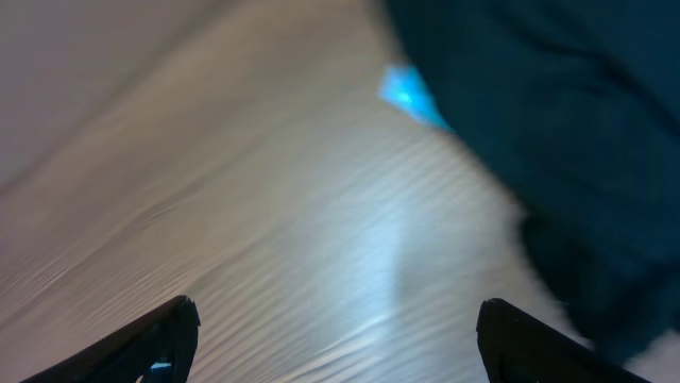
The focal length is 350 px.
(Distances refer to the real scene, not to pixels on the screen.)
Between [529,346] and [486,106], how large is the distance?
0.232 metres

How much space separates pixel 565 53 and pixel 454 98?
85mm

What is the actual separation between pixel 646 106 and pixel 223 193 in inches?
13.92

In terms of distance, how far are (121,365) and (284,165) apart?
282mm

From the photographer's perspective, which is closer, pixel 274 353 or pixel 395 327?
pixel 395 327

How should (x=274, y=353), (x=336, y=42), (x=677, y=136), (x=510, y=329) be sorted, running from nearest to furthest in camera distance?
1. (x=510, y=329)
2. (x=677, y=136)
3. (x=274, y=353)
4. (x=336, y=42)

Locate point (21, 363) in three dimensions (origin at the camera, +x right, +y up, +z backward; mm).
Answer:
(-359, -197, -391)

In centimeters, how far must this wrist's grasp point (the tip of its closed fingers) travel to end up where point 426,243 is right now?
21.1

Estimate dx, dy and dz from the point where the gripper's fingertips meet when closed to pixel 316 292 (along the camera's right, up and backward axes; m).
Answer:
(-0.019, -0.057, -0.216)

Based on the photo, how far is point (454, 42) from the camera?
11.00 inches

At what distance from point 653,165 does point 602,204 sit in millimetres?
39

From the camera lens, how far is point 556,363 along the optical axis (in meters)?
0.063

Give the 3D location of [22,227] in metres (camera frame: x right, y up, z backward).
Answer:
(-0.390, -0.046, -0.424)

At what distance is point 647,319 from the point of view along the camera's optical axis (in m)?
0.222

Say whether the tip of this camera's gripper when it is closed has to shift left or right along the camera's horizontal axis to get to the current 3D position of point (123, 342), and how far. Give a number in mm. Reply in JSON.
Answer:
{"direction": "left", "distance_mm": 41}

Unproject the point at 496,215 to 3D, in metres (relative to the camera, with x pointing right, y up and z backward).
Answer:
(0.130, -0.021, -0.280)

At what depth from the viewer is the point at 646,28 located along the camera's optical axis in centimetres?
24.4

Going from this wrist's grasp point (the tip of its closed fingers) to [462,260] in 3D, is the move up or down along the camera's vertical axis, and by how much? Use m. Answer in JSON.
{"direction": "down", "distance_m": 0.022}

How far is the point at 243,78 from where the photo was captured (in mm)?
368

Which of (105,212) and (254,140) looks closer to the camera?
(254,140)

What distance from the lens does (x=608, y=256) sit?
227mm

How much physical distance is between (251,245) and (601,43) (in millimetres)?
332

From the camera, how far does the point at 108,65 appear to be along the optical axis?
0.380 metres

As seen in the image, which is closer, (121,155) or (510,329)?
(510,329)

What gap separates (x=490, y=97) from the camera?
267 mm

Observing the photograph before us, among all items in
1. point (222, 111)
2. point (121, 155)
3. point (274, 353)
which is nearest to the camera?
point (274, 353)

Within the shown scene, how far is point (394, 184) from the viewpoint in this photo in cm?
30.7
